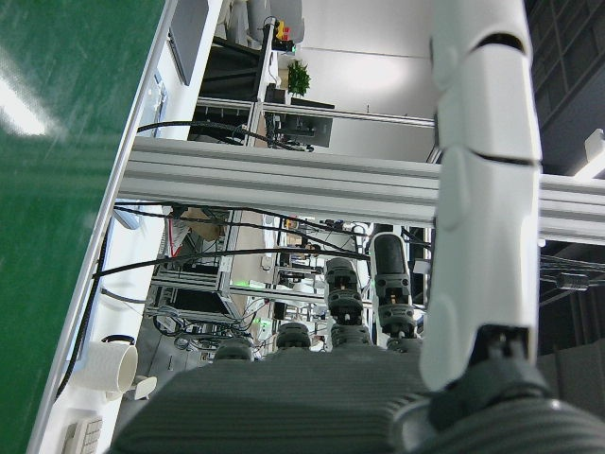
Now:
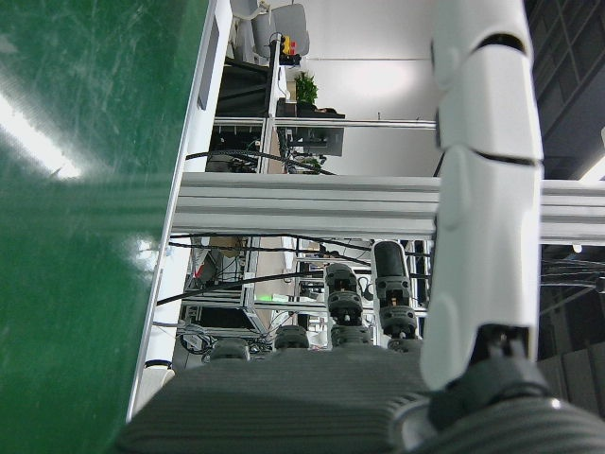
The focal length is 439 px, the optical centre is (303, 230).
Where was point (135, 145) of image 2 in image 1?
[74, 87]
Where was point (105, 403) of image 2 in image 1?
[21, 357]
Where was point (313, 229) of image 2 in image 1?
[277, 204]
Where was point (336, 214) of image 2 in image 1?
[301, 190]
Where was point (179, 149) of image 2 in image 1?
[132, 105]
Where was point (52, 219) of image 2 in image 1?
out of view
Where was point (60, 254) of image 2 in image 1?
out of view
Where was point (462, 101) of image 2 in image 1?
on the gripper
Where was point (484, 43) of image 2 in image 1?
on the gripper
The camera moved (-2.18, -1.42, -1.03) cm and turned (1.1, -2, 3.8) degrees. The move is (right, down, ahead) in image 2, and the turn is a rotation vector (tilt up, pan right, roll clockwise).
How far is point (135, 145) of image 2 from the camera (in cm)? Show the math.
Same point in image 1: (74, 87)
Lens distortion: small
With the camera's turn undone = (74, 87) rotated by (-1.1, 2, -3.8) degrees = (86, 113)
Parallax in x = 86 - 135 = -49 px
Pixels from centre = 86 - 303 = -217 px
Depth = (focal length × move right - pixels from centre × move ahead) / parallax = (439 × (-2.18) - (-217) × (-1.03)) / (-49) = (-957.02 - 223.51) / (-49) = -1180.53 / (-49) = 24.1 cm
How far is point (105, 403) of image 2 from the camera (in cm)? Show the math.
Same point in image 1: (21, 357)
Lens distortion: small
With the camera's turn undone = (21, 357) rotated by (-1.1, 2, -3.8) degrees = (50, 381)
Parallax in x = 50 - 105 = -55 px
Pixels from centre = 50 - 303 = -253 px
Depth = (focal length × move right - pixels from centre × move ahead) / parallax = (439 × (-2.18) - (-253) × (-1.03)) / (-55) = (-957.02 - 260.59) / (-55) = -1217.61 / (-55) = 22.1 cm
